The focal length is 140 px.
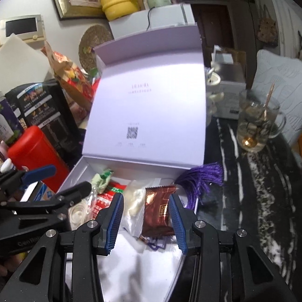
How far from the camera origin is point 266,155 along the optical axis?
9.19 inches

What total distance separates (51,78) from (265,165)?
710 millimetres

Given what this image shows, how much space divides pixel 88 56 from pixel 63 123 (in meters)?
0.334

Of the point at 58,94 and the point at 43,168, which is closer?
the point at 43,168

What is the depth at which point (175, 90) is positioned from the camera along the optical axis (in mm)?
212

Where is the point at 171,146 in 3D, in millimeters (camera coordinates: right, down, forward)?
(29, -7, 201)

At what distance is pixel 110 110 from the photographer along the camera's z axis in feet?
0.829

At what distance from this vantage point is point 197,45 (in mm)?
205

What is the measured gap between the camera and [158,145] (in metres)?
0.208

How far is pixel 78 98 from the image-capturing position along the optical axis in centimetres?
29.8

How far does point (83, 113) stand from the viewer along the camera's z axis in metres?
0.381

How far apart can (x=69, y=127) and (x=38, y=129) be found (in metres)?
0.093

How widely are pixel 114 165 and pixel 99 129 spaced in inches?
2.95

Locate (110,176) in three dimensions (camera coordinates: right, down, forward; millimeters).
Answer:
(-77, 50, 268)

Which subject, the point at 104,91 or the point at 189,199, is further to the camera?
the point at 104,91

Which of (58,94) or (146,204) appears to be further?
(58,94)

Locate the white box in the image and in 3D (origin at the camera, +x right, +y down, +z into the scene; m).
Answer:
(72, 173), at (-0.147, 0.041, 0.239)

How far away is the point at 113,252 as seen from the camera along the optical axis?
16.8cm
